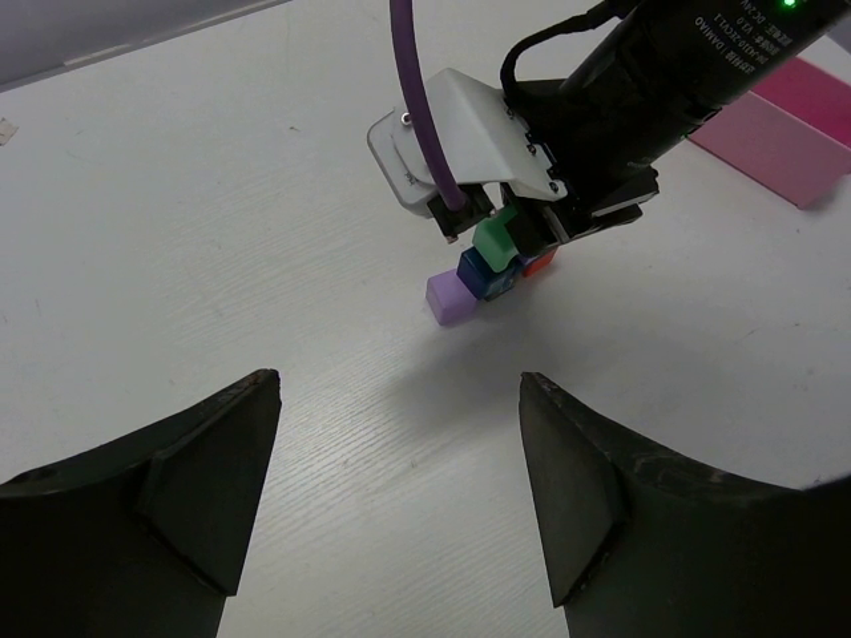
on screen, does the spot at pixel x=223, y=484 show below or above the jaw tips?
Below.
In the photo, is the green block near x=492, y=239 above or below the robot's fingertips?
Above.
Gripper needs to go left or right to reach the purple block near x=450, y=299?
Right.
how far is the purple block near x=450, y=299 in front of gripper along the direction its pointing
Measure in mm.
183 millimetres.
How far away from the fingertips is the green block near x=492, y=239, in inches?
8.7 inches.
